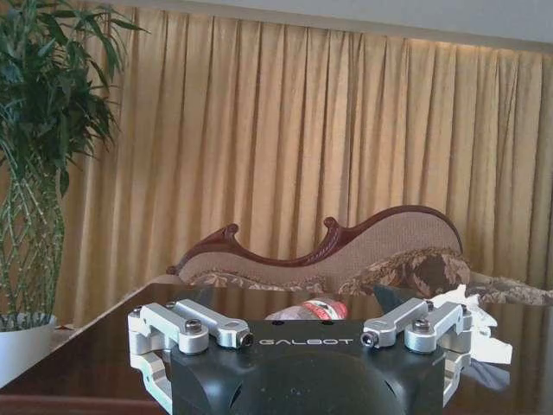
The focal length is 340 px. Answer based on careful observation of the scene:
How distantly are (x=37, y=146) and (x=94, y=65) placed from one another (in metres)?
0.55

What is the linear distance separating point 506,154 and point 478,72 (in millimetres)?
686

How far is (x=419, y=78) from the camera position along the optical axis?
2614 millimetres

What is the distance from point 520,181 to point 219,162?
2362mm

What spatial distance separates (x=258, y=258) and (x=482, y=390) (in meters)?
1.60

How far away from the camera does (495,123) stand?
2.64m

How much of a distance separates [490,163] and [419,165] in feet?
1.85

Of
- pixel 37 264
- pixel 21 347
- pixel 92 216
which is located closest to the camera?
pixel 21 347

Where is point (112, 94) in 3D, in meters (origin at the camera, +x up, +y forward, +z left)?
(0.828, 2.384, 1.172)

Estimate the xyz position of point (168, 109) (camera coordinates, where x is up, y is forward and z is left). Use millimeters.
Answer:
(738, 2439, 790)

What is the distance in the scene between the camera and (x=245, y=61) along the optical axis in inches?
97.58

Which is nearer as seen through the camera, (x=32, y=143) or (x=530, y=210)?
(x=32, y=143)

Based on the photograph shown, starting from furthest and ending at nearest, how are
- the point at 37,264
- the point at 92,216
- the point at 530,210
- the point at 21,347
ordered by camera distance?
the point at 530,210 → the point at 92,216 → the point at 37,264 → the point at 21,347

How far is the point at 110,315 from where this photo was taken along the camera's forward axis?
20.26 inches

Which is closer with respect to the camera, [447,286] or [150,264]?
[447,286]

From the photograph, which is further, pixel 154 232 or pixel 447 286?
pixel 154 232

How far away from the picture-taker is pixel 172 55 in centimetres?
243.7

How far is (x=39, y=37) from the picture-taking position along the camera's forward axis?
180.3cm

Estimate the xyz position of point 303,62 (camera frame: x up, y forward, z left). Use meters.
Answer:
(1.105, 2.511, -0.186)

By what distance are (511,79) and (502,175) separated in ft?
2.52

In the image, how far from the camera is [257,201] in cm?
248.9

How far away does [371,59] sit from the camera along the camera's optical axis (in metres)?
2.58

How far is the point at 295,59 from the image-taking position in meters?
2.51
